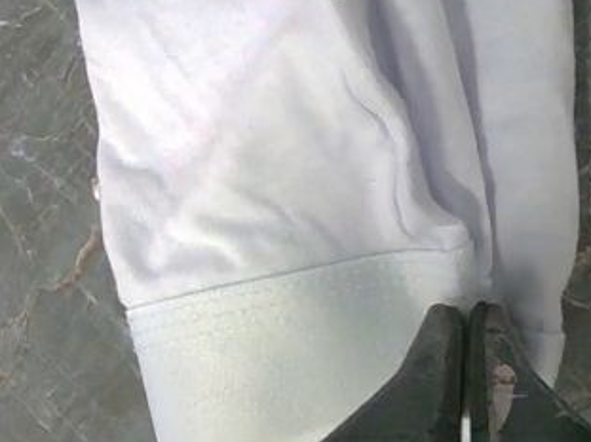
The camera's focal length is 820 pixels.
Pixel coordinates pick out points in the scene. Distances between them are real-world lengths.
dist the spot at (403, 12) to the spot at (217, 114) = 3.8 cm
the spot at (217, 114) or the spot at (80, 370) in front = The spot at (217, 114)
the spot at (40, 262) z distance from camera = 22.6 cm
